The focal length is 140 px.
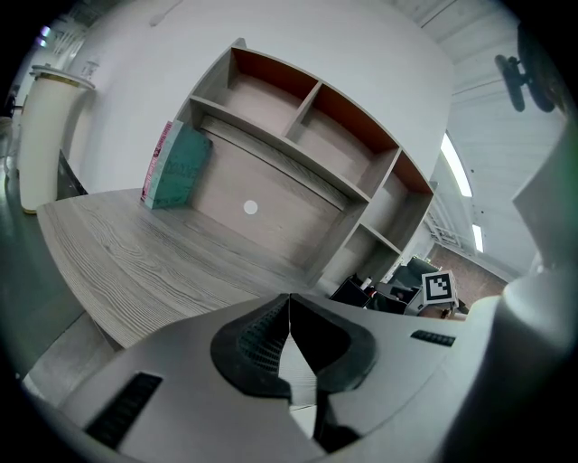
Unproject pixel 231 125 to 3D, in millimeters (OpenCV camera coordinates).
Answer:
(-184, -346, 375)

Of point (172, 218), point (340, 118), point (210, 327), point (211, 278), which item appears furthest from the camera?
point (340, 118)

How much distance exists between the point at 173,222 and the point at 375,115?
0.798 metres

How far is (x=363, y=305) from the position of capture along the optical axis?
304mm

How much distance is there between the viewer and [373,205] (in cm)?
49.7

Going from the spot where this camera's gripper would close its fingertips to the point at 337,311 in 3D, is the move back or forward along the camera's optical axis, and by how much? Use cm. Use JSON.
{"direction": "back", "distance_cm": 3.7}

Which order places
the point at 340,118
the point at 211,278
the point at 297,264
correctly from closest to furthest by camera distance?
the point at 211,278 < the point at 340,118 < the point at 297,264

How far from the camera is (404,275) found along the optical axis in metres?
1.110

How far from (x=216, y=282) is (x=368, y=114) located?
1.899 feet

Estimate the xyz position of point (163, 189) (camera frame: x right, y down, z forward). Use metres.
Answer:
(-0.351, -0.110, 0.301)

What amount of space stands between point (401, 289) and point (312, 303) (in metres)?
0.293

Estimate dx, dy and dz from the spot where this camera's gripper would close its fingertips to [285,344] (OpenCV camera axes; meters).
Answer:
(-0.009, 0.158, 0.094)

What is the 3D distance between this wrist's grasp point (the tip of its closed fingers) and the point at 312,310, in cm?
3.5

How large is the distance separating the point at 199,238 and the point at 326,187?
43.2cm

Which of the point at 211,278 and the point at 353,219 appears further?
the point at 353,219

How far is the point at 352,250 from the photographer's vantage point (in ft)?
1.799

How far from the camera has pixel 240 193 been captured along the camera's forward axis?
1.505 ft

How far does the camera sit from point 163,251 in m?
0.222

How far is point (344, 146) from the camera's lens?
0.429 metres

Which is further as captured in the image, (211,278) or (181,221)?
(181,221)

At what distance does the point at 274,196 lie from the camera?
18.47 inches

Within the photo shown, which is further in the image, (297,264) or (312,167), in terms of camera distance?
(297,264)

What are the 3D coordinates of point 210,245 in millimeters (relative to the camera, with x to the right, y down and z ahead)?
(-206, 47, 342)

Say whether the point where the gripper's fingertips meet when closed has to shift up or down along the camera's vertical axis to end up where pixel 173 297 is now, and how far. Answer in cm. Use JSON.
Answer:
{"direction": "down", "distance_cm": 5.8}

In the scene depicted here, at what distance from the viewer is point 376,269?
1.603 ft

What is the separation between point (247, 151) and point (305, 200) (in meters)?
0.264

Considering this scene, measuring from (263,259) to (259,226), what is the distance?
0.424 ft
